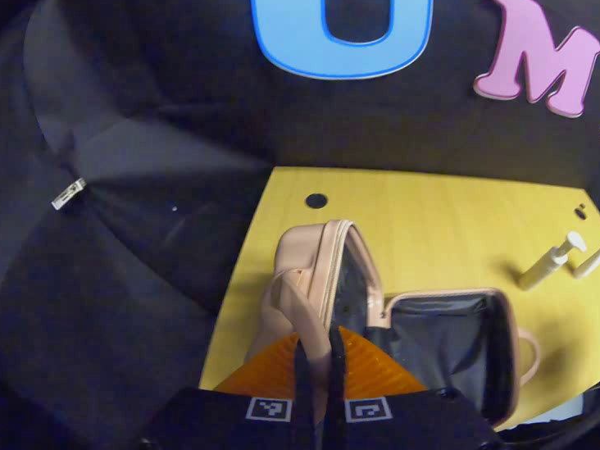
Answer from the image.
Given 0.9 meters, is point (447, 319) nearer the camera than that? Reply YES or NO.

YES

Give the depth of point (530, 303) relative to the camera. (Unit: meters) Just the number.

0.378

